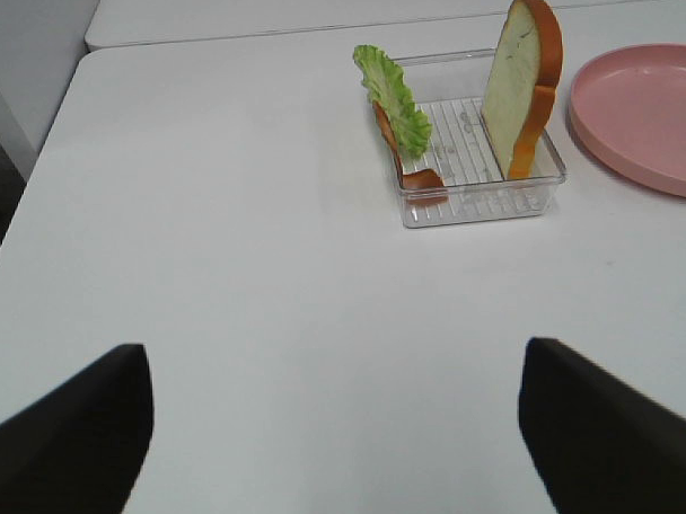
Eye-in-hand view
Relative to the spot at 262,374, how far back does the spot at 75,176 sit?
137 millimetres
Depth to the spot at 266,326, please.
417 millimetres
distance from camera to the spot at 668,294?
423 millimetres
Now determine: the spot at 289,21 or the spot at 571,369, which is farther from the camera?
the spot at 289,21
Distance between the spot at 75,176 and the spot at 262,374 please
290 millimetres
